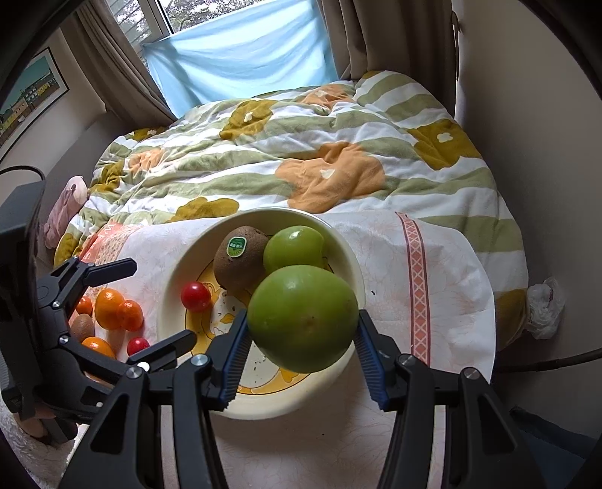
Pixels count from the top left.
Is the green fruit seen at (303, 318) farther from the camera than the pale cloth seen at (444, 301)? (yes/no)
no
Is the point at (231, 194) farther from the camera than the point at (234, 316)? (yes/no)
yes
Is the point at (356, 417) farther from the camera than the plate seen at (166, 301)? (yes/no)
no
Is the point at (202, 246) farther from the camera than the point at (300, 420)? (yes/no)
yes
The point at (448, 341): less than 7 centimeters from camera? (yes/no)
no
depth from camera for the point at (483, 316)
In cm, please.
14.0 centimeters
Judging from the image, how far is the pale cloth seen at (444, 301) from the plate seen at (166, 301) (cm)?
26.6 centimeters
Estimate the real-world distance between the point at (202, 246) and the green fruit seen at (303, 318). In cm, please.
19.2 centimeters
